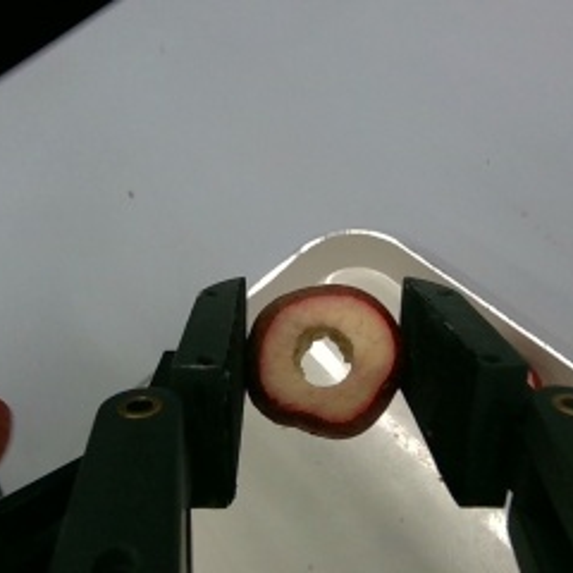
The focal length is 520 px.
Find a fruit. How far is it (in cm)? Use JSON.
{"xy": [333, 311], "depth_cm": 8.0}
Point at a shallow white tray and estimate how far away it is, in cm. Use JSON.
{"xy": [344, 507], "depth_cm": 17.6}
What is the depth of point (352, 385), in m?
0.078
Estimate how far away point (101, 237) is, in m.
0.286
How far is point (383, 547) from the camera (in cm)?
16.6
